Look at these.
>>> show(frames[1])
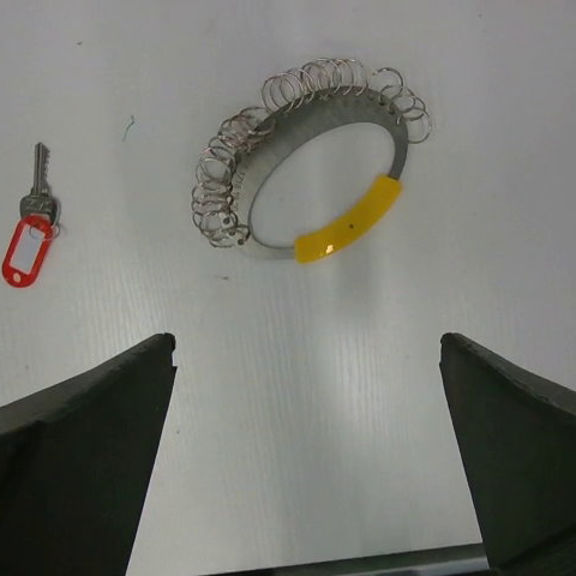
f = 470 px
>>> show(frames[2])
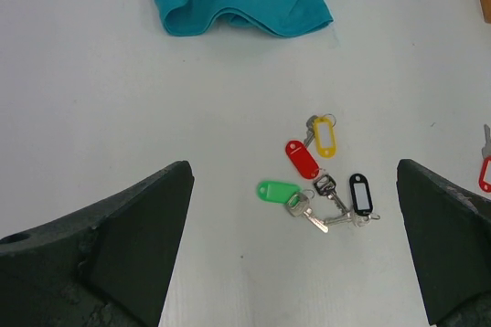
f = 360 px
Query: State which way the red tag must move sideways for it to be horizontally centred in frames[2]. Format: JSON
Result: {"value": "left"}
